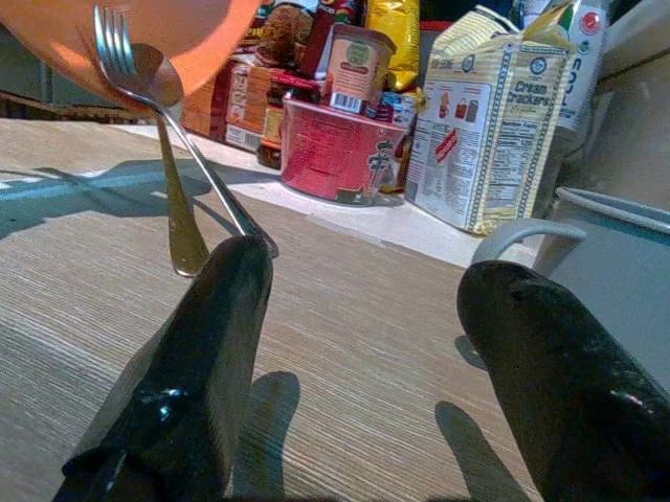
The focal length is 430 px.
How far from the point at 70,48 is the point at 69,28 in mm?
13

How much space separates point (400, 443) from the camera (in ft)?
0.423

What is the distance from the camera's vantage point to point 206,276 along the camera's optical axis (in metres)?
0.081

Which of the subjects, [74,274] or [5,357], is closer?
[5,357]

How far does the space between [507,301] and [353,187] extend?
33.7cm

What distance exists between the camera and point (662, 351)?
14.2cm

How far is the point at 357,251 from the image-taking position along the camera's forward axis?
28.8 cm

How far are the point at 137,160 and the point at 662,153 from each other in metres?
0.438

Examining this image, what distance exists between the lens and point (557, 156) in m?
0.467

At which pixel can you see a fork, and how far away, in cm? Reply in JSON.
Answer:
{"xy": [115, 41], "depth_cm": 22.5}

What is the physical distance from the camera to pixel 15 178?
0.888 feet

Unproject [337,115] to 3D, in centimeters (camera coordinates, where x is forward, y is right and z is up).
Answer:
(37.9, 0.3, 11.8)

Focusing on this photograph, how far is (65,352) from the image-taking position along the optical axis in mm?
135

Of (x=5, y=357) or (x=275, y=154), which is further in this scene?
(x=275, y=154)

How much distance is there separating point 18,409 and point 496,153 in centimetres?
39.8

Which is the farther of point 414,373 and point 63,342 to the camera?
point 414,373

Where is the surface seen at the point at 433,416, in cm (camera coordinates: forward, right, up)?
(14.4, 3.4, -5.9)

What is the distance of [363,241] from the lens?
1.031ft
